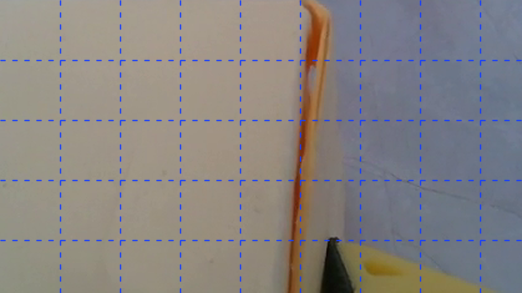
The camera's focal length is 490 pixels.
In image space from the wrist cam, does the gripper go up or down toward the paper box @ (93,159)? up
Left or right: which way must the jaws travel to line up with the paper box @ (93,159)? left
